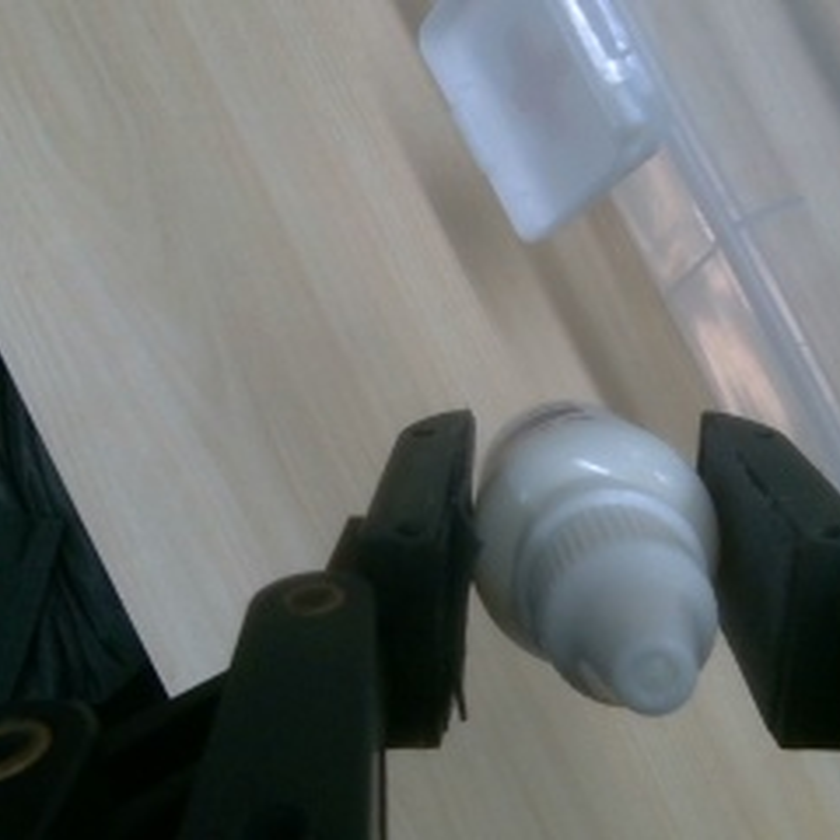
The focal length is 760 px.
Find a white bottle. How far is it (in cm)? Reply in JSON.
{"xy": [593, 568], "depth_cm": 7.6}
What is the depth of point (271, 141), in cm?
26.6
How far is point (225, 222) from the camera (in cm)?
26.6
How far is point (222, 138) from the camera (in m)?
0.266
